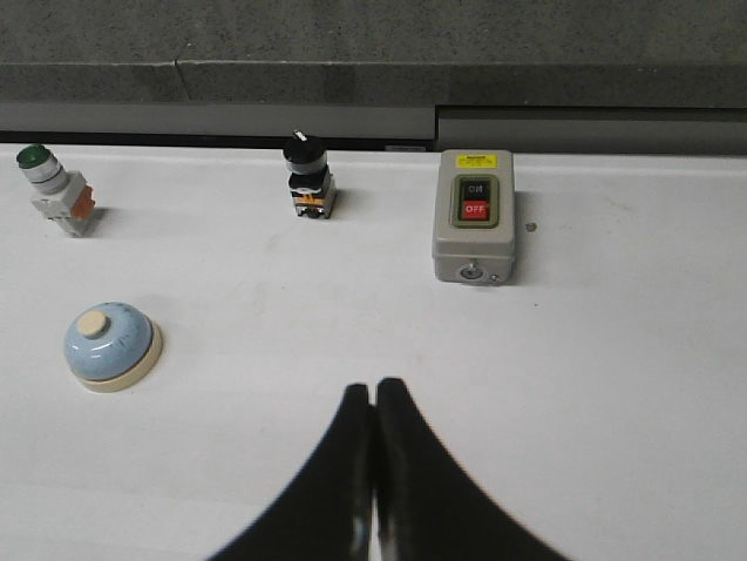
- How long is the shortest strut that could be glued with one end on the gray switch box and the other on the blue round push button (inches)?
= 8.1
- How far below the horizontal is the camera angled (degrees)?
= 52
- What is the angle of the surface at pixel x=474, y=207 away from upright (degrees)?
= 87
